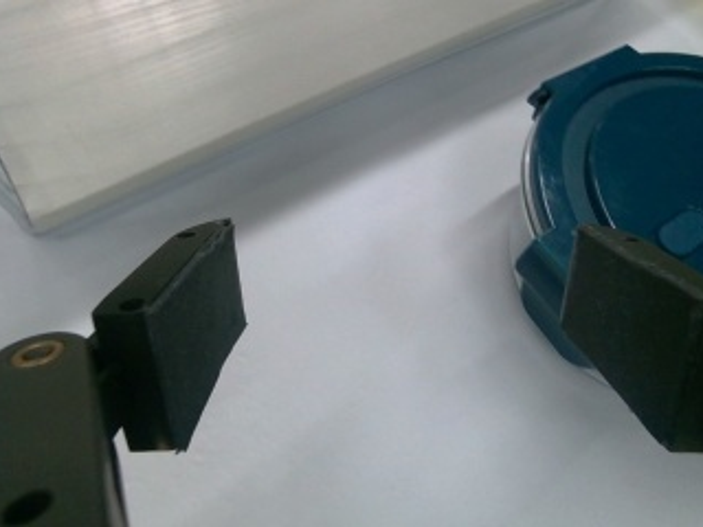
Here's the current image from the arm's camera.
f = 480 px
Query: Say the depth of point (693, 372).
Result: ~7.3 cm.
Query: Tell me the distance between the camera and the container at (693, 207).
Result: ~15.7 cm.
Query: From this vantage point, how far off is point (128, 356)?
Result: ~7.4 cm.
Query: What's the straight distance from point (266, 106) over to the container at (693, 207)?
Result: ~18.6 cm.
